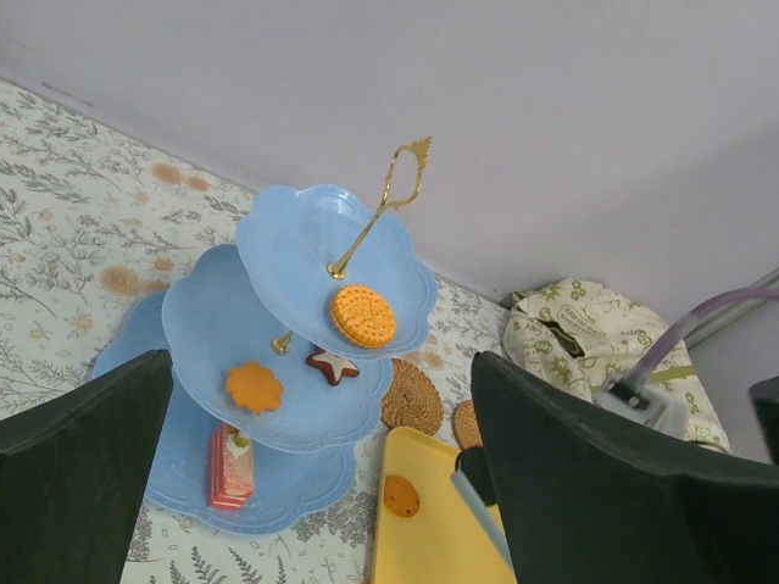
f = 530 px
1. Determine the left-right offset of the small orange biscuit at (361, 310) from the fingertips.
2.3 cm to the right to line up with the small orange biscuit at (361, 310).
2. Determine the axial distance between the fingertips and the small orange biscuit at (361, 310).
Around 13.7 cm forward.
